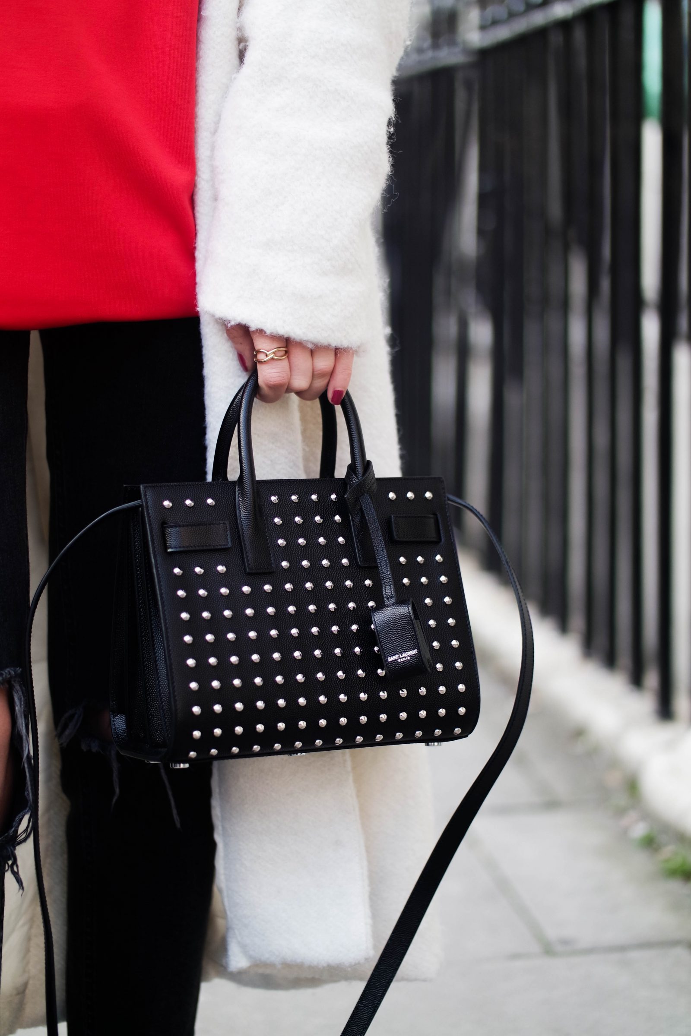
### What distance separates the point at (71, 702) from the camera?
The point at (71, 702) lies at roughly 130cm from the camera.

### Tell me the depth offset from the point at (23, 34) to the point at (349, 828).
Behind the point at (23, 34), at a greater camera distance, sits the point at (349, 828), by 21cm.

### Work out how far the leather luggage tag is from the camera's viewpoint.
The camera sees the leather luggage tag at a depth of 116cm.

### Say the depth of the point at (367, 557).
The point at (367, 557) is at a depth of 120cm.

